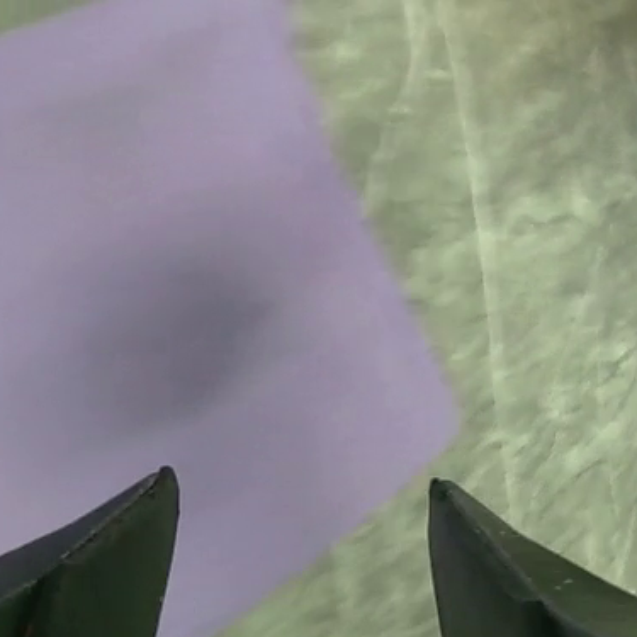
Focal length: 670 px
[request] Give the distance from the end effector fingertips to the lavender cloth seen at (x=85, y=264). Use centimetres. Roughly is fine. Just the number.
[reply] 15
